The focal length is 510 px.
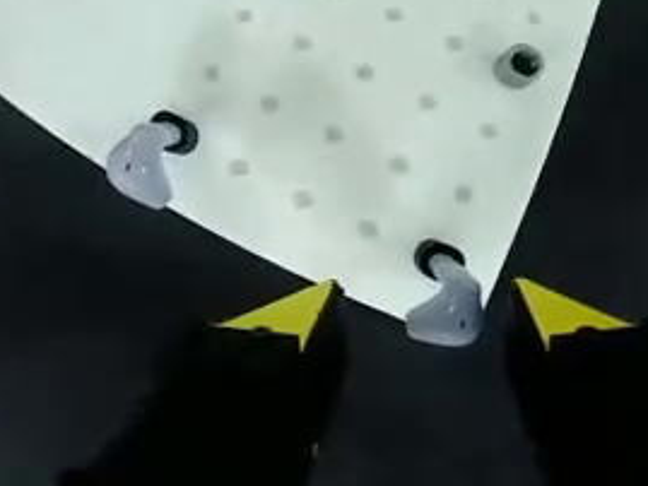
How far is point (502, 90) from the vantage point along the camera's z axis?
0.139 metres

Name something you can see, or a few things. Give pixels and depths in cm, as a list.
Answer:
- earbud (446, 309): 11.2 cm

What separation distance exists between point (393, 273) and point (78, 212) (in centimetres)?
9.8

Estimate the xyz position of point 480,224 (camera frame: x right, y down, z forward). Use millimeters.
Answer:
(45, -5, 143)

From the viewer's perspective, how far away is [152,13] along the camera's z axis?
0.452 feet

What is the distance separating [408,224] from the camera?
14.3 cm

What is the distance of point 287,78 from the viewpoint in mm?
139

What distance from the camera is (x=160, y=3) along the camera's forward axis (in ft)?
0.451

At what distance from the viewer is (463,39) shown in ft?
0.451

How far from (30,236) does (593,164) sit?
0.185 m

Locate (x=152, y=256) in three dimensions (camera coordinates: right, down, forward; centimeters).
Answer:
(-5.1, 0.6, 14.8)

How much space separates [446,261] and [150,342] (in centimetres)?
9.3

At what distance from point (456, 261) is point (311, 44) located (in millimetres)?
73

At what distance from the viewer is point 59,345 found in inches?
6.04

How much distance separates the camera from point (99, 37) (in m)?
0.139
